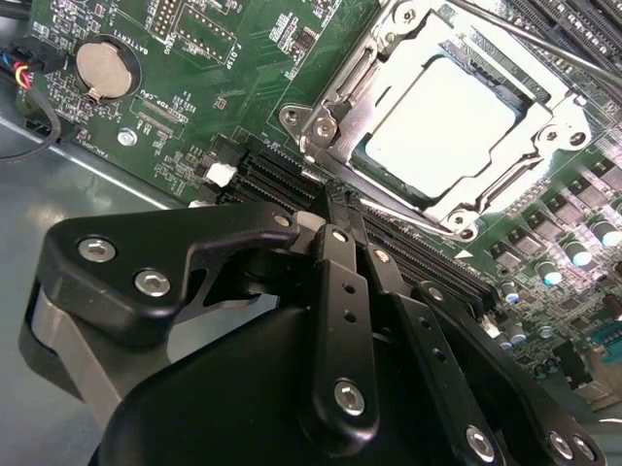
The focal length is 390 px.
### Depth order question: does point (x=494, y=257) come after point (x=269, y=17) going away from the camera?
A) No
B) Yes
B

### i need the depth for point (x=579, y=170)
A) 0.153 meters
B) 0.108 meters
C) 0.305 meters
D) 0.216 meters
A

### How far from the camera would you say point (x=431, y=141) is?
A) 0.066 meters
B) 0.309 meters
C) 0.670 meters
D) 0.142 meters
D

